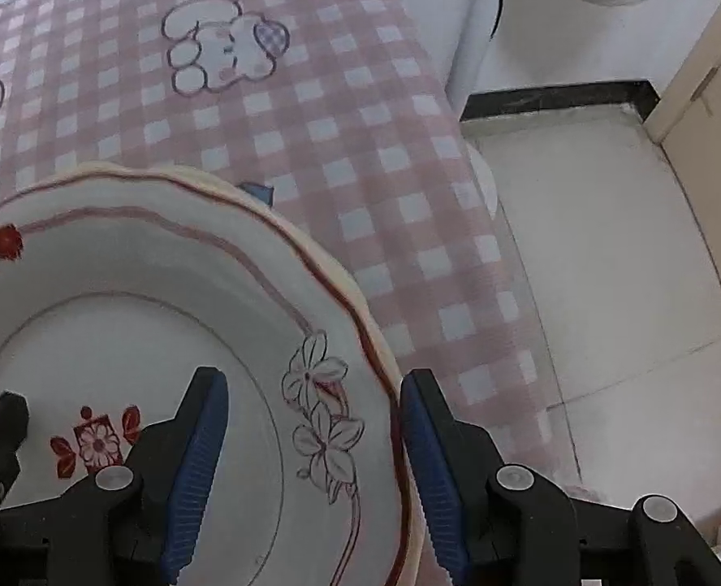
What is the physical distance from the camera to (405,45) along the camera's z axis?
0.731ft

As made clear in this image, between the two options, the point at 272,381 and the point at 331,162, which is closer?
the point at 272,381

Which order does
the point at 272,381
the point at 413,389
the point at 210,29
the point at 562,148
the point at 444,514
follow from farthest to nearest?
the point at 562,148
the point at 210,29
the point at 272,381
the point at 413,389
the point at 444,514

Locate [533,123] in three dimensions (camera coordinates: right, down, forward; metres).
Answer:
(0.413, -0.386, 1.076)

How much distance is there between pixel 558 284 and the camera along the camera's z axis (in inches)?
38.17

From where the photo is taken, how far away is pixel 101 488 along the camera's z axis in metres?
0.072

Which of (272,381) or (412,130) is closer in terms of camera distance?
(272,381)

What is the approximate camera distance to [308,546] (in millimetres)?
120

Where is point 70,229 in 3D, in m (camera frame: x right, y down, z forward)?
(-0.087, -0.018, 0.132)

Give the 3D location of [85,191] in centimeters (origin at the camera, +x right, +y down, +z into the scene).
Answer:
(-8.1, -2.9, 13.0)

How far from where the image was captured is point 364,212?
0.194 m

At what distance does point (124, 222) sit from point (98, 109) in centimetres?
12.0

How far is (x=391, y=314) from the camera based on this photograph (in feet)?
0.597

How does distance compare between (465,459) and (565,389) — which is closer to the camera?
(465,459)

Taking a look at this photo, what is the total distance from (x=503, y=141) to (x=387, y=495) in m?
1.072

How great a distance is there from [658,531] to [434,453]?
46 mm

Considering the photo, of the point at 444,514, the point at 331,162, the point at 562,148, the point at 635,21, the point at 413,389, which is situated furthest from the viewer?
the point at 562,148

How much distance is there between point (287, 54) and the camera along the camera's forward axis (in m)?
0.220

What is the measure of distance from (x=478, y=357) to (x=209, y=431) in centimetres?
10.7

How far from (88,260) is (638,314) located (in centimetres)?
105.8

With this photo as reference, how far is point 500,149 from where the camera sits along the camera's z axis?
105.4 centimetres

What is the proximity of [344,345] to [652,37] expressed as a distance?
1122 mm

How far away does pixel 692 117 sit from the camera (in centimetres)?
91.2
